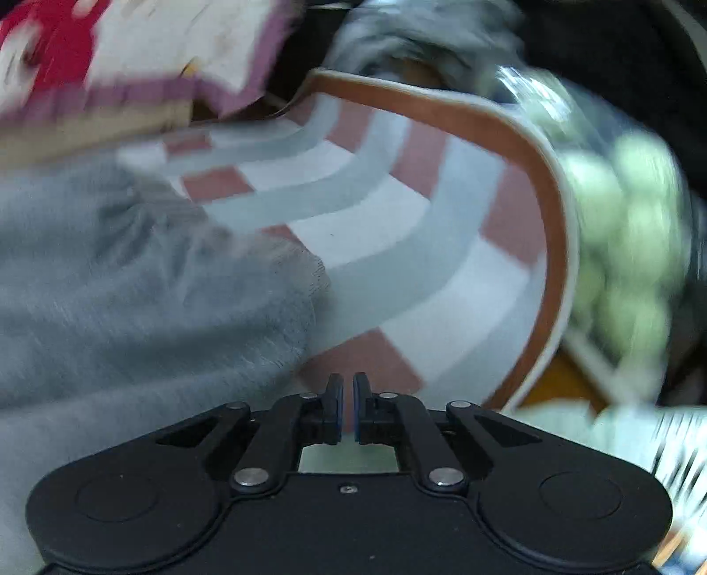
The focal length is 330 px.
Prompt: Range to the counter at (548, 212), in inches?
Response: 7.8

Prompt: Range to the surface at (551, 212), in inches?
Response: 7.7

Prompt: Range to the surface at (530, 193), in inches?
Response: 8.2

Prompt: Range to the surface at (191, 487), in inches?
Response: 2.0

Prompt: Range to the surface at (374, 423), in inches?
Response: 3.6

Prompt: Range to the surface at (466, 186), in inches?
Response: 10.2

